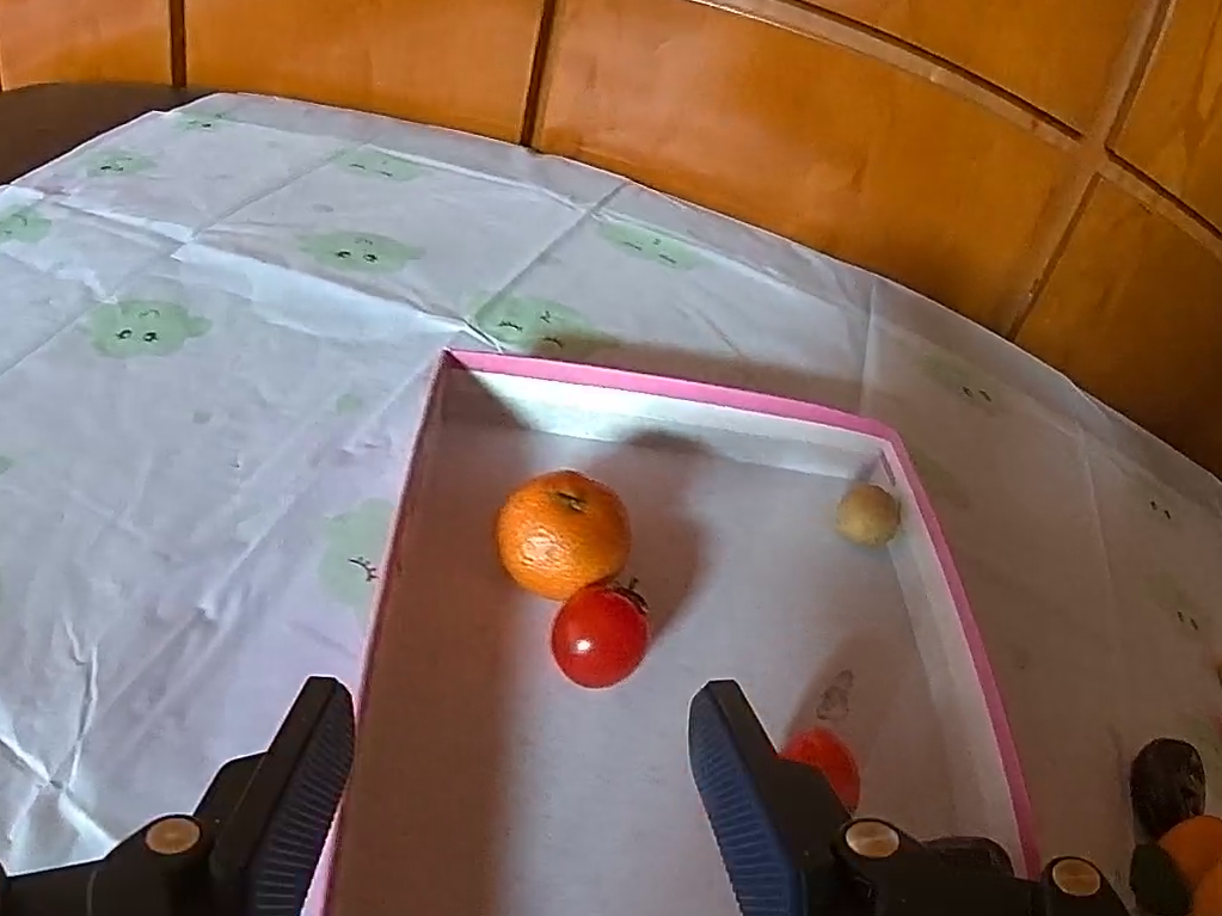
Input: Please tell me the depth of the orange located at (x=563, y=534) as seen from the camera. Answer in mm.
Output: Depth: 203 millimetres.
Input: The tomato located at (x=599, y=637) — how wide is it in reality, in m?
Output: Approximately 0.028 metres.
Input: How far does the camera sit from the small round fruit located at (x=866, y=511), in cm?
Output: 25.0 centimetres, roughly.
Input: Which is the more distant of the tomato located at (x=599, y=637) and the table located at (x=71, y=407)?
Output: It's the table.
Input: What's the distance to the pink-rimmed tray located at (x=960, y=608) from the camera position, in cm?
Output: The depth is 21.1 centimetres.
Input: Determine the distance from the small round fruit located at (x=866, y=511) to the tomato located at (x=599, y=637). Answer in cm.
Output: Straight line: 12.6 centimetres.
